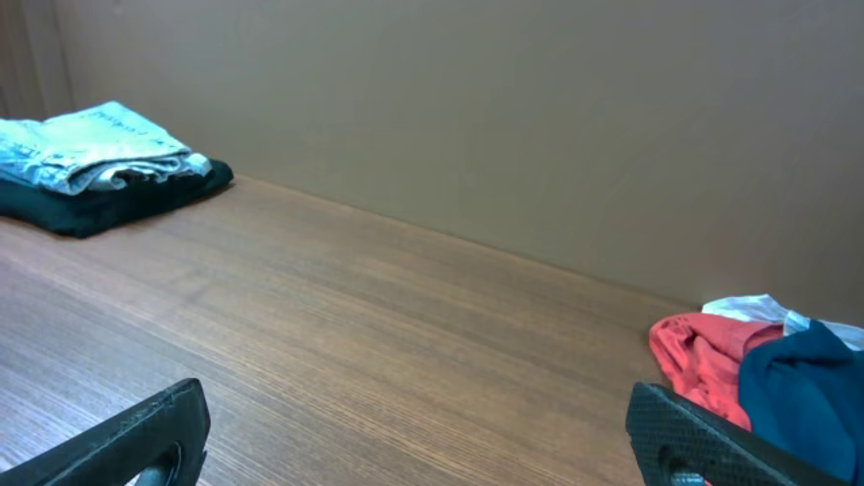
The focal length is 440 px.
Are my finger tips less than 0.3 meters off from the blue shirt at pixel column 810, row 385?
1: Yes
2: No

2

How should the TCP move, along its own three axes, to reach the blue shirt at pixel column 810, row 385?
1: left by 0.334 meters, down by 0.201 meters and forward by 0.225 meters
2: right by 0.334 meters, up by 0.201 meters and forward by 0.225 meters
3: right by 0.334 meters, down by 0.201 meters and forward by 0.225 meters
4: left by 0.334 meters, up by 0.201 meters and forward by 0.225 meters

3

